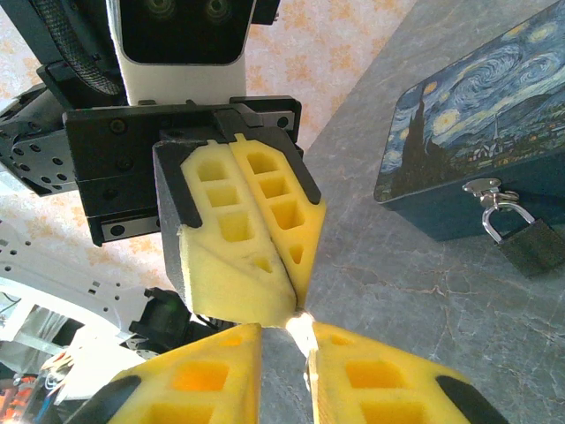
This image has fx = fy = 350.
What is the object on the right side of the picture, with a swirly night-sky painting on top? A blue box
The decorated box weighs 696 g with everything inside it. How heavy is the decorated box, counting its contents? The decorated box weighs 696 g with its contents.
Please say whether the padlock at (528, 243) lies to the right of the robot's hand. yes
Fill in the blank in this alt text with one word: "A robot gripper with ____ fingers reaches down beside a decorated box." Yellow
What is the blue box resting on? The blue box is on a grey, marbled surface.
